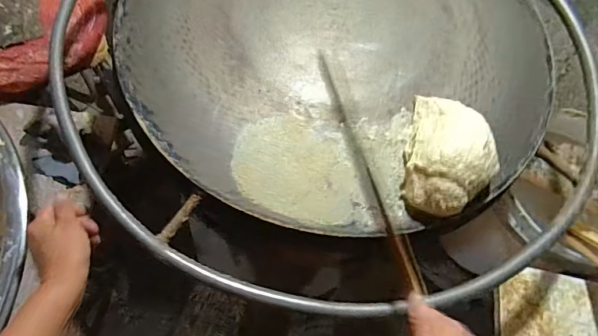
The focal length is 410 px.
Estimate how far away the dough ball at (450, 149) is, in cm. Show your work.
Opposite edges: (445, 98), (445, 218)
Physical size ≈ 14.4 cm
Size in pixels = 218 - 98 = 120 px
Depth = focal length · physical size / size in pixels = 410 · 14.4 / 120 = 49.2 cm
